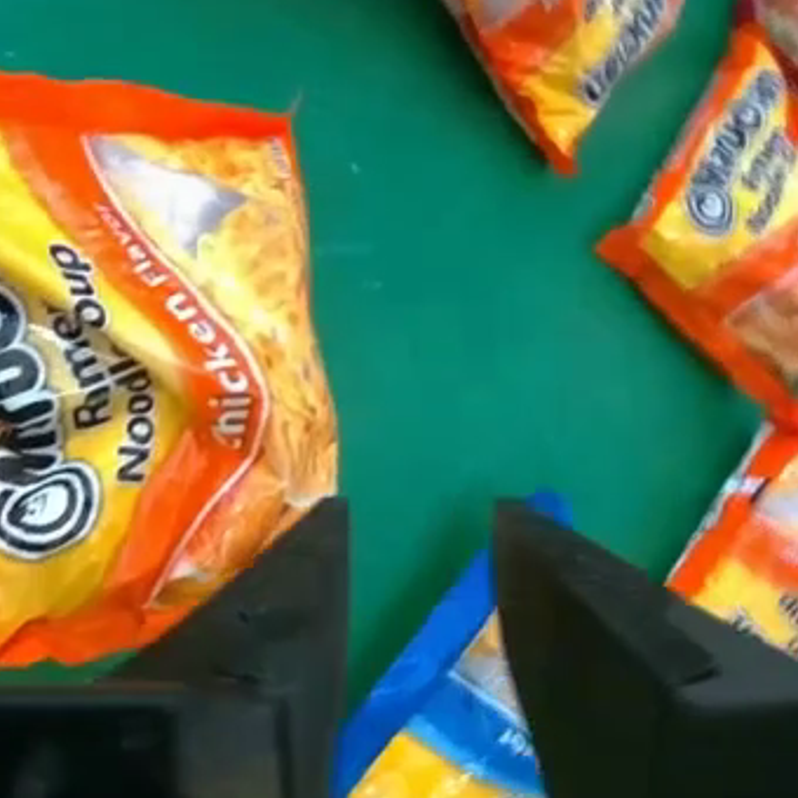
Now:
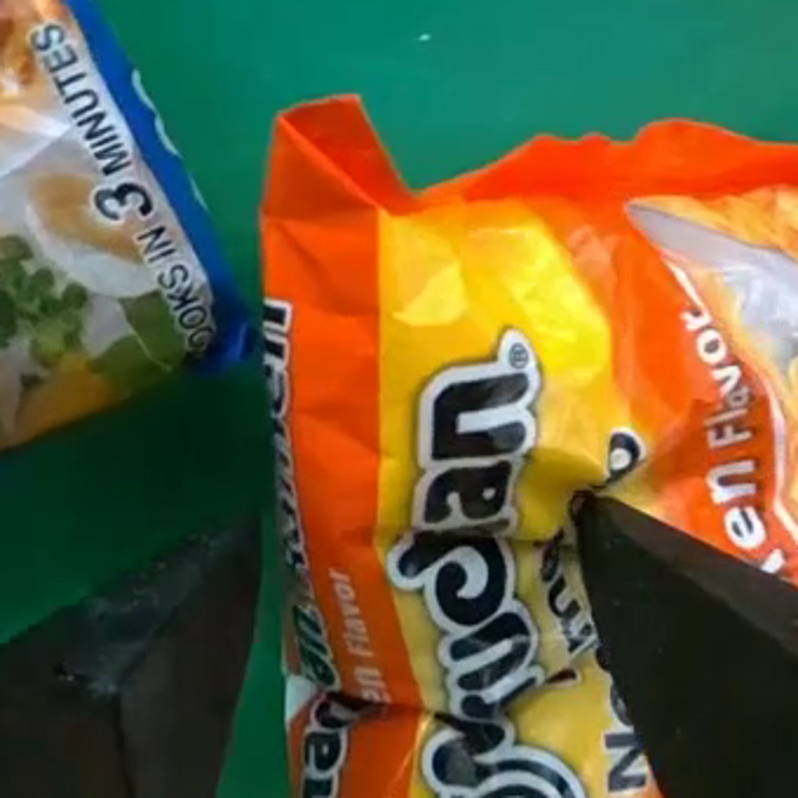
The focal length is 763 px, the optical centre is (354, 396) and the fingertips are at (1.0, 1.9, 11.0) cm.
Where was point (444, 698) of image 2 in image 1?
out of view
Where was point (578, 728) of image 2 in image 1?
[102, 446]
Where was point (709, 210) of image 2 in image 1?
[169, 144]
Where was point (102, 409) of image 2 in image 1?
out of view
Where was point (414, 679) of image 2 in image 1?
out of view
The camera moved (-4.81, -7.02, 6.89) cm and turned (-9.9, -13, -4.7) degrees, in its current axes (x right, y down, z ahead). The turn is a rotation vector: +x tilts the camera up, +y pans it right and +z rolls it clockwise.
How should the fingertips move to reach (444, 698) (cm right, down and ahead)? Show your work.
In image 1: out of view, so can't triangulate
Depth ≈ 9.5 cm
Right of the camera = (x - centre x) × depth / focal length = (444 - 354) × 9.5 / 763 = 1.1 cm
Down from the camera = (y - centre y) × depth / focal length = (698 - 396) × 9.5 / 763 = 3.8 cm
Offset = (right, down, depth) - fingertips = (1.1, 3.8, 9.5) - (1.0, 1.9, 11.0) = (0.1, 1.9, -1.5) cm
Would the fingertips close on that exact spot? maybe
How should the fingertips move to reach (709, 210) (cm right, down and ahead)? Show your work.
In image 1: (169, 144)
Lens distortion: small
With the camera's turn undone = (169, 144) rotated by (9.9, 13, 4.7) degrees = (366, -12)
Shift in x = 366 - 709 = -343 px
Pixels from centre = 366 - 354 = 12 px
Depth = (focal length × move right - pixels from centre × move ahead) / shift = (763 × (-4.81) - 12 × 6.89) / (-343) = (-3670.03 - 82.68) / (-343) = -3752.71 / (-343) = 10.9 cm
Right of the camera = (x - centre x) × depth / focal length = (709 - 354) × 10.9 / 763 = 5.1 cm
Down from the camera = (y - centre y) × depth / focal length = (210 - 396) × 10.9 / 763 = -2.7 cm
Offset = (right, down, depth) - fingertips = (5.1, -2.7, 10.9) - (1.0, 1.9, 11.0) = (4.1, -4.6, -0.1) cm
Would the fingertips close on that exact spot? no
